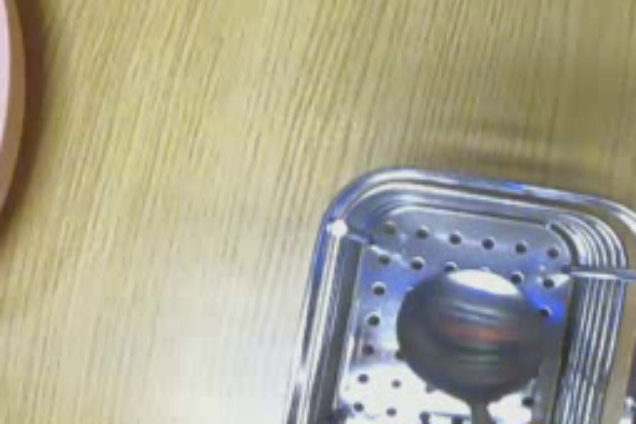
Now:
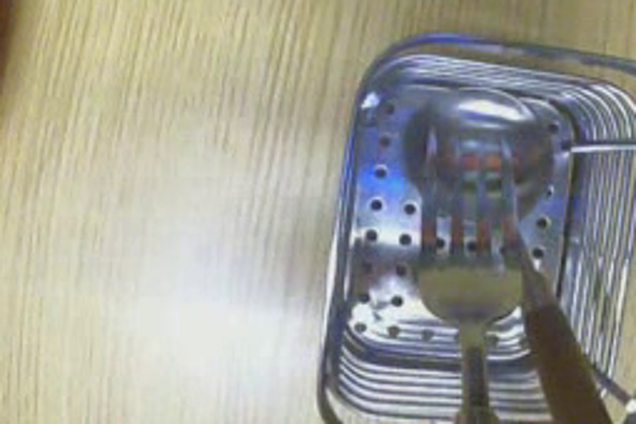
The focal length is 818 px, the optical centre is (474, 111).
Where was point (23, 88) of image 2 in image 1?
[48, 189]
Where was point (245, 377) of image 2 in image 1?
out of view
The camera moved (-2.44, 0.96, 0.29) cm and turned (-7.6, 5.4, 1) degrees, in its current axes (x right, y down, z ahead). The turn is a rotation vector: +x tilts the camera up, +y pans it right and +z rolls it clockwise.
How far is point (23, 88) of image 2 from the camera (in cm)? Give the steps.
In image 1: (48, 189)
Lens distortion: too large to triangulate
Depth by eye ≈ 25.5 cm
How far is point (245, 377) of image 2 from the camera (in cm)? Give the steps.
In image 1: out of view, so can't triangulate
Depth by eye ≈ 25.8 cm
